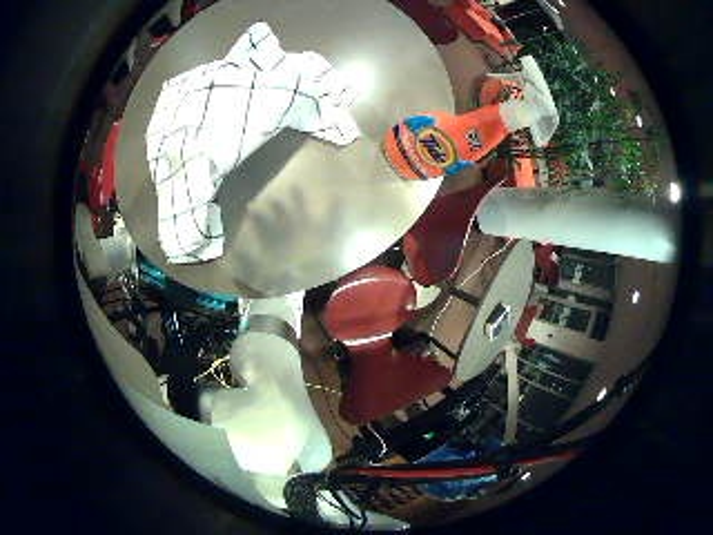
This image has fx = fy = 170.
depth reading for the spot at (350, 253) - 30 cm
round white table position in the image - (335, 212)
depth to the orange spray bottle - 22 cm
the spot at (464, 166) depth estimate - 22 cm
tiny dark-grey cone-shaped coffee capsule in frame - no
